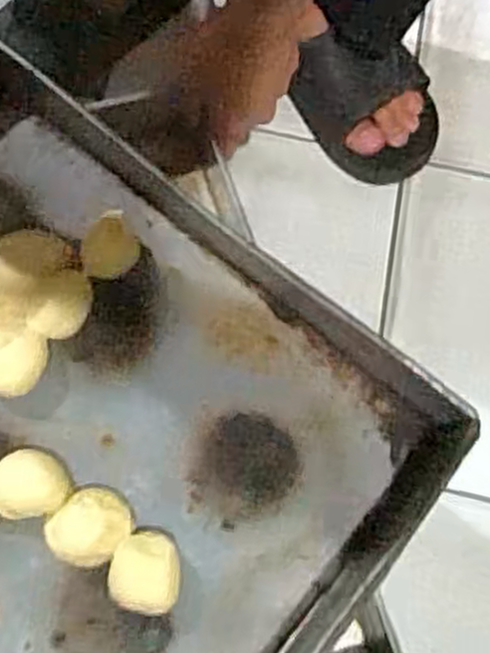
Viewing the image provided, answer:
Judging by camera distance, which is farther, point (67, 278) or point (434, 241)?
point (434, 241)

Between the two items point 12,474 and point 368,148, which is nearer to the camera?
point 12,474

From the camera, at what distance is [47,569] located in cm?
49.7

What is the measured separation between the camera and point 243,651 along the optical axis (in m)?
0.49

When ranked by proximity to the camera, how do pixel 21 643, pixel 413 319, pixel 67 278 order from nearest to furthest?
pixel 21 643
pixel 67 278
pixel 413 319

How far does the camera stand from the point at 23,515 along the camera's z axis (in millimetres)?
494

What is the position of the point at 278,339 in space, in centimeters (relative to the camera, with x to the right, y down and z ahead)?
(2.2, 0.9, 55.7)

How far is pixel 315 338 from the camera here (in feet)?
1.83

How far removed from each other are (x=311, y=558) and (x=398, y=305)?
0.28 m

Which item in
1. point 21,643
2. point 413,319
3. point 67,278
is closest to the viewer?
point 21,643

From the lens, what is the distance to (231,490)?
52.4cm

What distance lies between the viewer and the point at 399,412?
1.799 ft

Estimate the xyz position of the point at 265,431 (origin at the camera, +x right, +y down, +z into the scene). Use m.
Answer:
(0.013, 0.070, 0.539)

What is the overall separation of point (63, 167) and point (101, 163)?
0.03 metres

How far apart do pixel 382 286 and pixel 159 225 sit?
24.0 centimetres

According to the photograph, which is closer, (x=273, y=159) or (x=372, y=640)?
(x=372, y=640)

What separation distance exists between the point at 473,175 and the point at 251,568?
457 millimetres

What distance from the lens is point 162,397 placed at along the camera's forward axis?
534mm

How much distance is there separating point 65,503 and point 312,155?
424mm

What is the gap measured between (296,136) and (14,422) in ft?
1.32

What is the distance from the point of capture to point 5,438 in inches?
20.48

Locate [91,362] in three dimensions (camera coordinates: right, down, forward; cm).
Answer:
(-10.7, 2.5, 53.5)

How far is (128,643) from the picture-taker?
1.604ft
